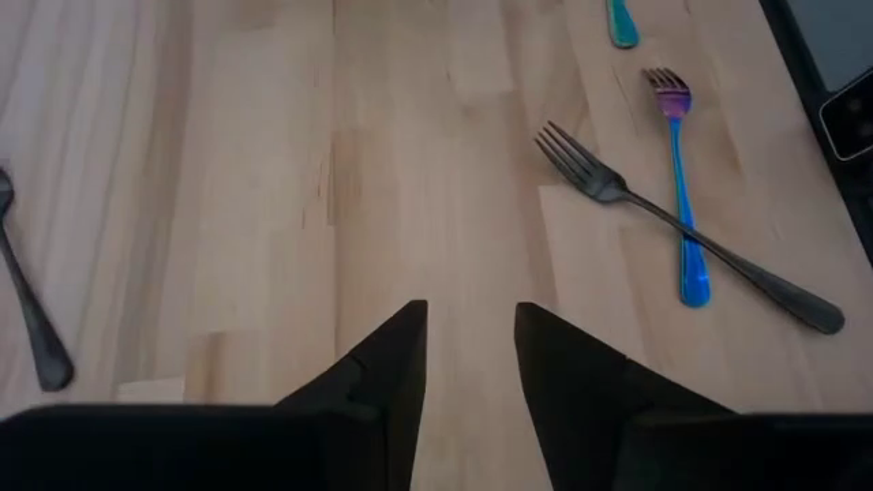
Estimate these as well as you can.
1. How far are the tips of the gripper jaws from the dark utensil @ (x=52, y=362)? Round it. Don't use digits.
Thirty centimetres.
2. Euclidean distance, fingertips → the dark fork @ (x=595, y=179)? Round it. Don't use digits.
Twenty-one centimetres.
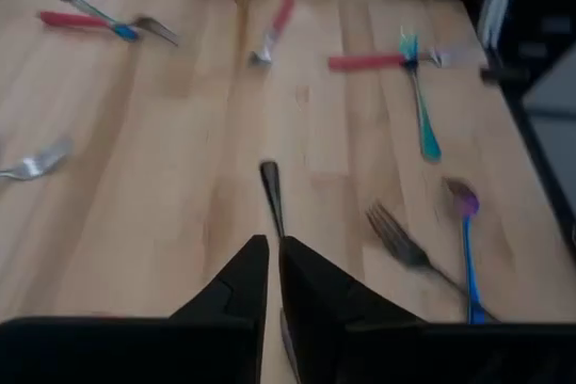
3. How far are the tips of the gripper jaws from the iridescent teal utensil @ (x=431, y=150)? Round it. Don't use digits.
Thirty-three centimetres.
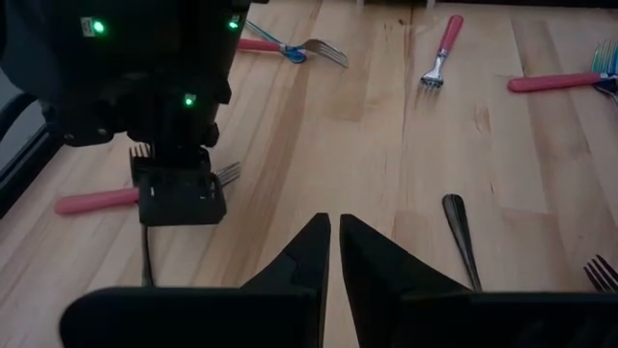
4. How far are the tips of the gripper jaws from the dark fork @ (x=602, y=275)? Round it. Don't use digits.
Twenty-six centimetres.
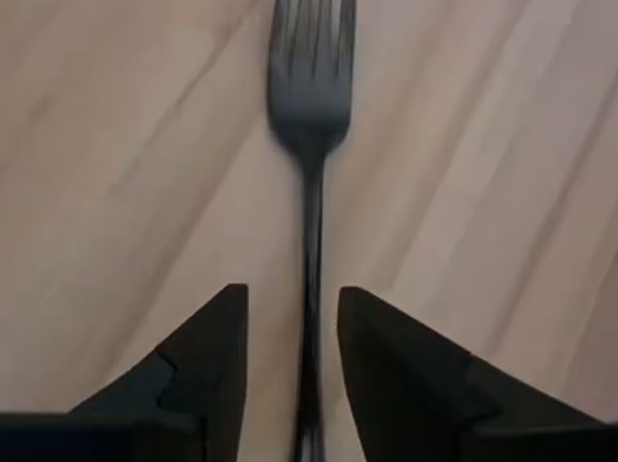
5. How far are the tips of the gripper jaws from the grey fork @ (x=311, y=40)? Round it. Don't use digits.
Nine centimetres.
